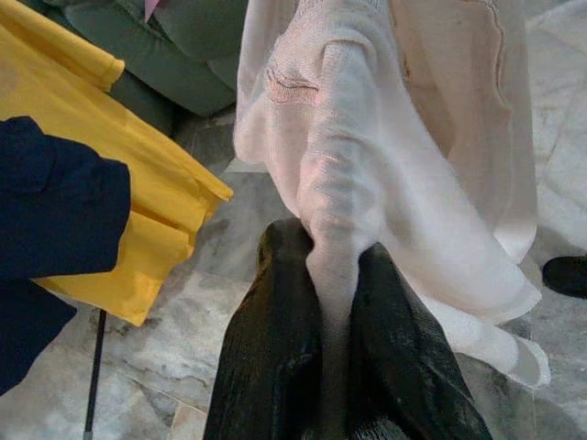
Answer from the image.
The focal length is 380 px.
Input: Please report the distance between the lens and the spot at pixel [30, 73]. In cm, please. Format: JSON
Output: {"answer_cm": 53.8}
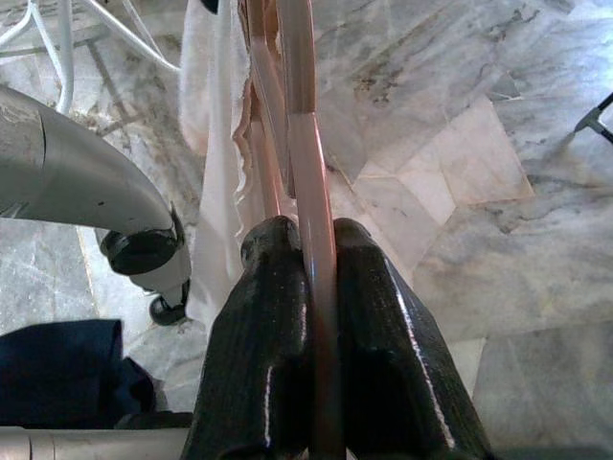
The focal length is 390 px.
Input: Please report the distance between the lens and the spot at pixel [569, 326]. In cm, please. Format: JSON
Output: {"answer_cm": 77.4}
